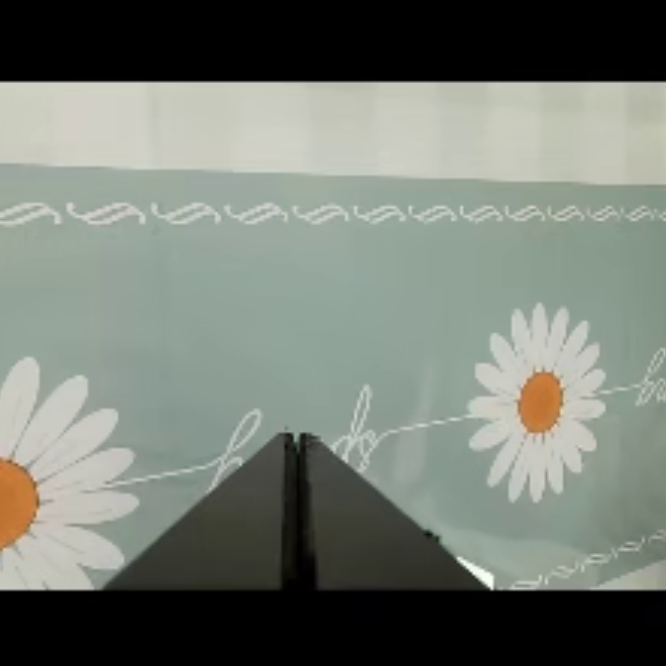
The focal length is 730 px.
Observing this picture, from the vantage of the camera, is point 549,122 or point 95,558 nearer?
point 95,558

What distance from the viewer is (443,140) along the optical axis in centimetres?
39.3

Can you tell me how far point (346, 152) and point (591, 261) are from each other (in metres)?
0.192

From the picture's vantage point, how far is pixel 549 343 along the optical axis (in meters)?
0.448

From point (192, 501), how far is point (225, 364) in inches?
2.51

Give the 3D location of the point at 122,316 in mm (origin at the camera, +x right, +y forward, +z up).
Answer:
(-89, 305, 7)

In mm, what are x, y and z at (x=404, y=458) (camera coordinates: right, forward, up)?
(38, 392, -68)

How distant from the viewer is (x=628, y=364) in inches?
19.26

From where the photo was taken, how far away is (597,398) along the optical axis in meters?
0.475

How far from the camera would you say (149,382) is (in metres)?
0.314

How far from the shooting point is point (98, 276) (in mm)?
299

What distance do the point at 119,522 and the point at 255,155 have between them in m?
0.175

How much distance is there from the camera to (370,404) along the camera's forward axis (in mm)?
378

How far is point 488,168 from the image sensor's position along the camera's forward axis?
412 millimetres

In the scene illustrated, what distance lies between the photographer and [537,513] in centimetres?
45.1

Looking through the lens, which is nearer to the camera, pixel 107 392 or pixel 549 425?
pixel 107 392

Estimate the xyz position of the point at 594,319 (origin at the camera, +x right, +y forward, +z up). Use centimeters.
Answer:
(16.6, 46.8, 0.9)

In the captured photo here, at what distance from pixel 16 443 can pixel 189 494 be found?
0.260 ft

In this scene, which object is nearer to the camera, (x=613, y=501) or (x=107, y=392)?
(x=107, y=392)

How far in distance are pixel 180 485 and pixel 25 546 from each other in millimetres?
68

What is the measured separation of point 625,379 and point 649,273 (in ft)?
0.240
